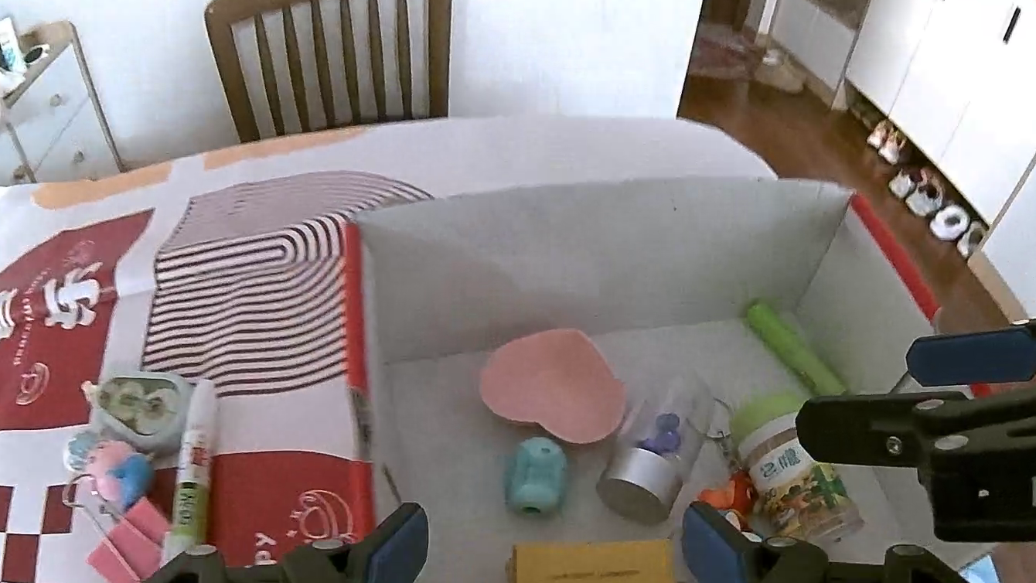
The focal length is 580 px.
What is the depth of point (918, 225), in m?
1.759
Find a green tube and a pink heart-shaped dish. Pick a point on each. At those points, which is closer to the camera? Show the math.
Green tube: pixel (770, 329), depth ≈ 34.7 cm
Pink heart-shaped dish: pixel (555, 381), depth ≈ 30.1 cm
Compare the depths: 30.1 < 34.7
Answer: pink heart-shaped dish
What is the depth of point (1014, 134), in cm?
130.0
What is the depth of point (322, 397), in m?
0.306
